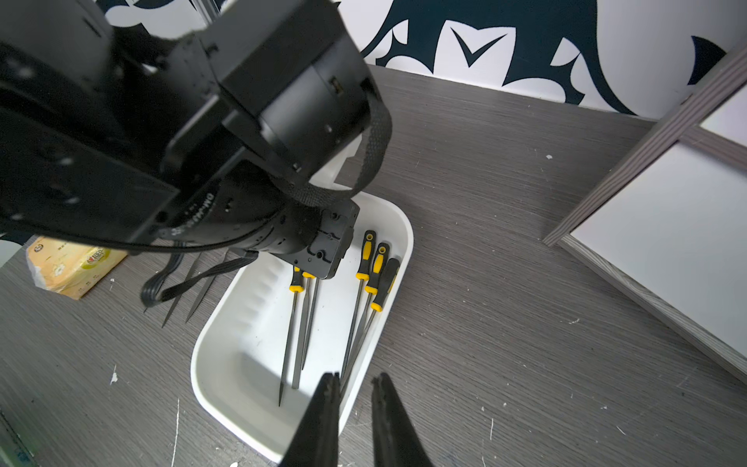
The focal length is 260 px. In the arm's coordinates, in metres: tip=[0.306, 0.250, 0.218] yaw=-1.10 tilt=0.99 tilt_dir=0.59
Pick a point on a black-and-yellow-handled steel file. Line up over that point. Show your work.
Black-and-yellow-handled steel file: pixel (297, 283)
Where the gripper would land: (394, 391)
Gap right in the picture ≈ -0.112 m
Gap up in the picture ≈ 0.108 m
Picture right, in the arm's axes = (cos(yaw), sin(yaw)) = (cos(-1.10), sin(-1.10)) = (0.454, -0.891)
Picture up, in the arm's axes = (-sin(yaw), cos(yaw)) = (0.891, 0.454)
Move = gap right * picture right + gap up * picture up = -0.112 * (0.454, -0.891) + 0.108 * (0.891, 0.454) = (0.045, 0.149) m
Target = tip + move = (0.306, 0.250) + (0.045, 0.149) = (0.351, 0.399) m
Length of the move = sqrt(0.045^2 + 0.149^2) = 0.156 m
Lined up before the move (within 0.02 m)? 0.156 >= 0.02, so no
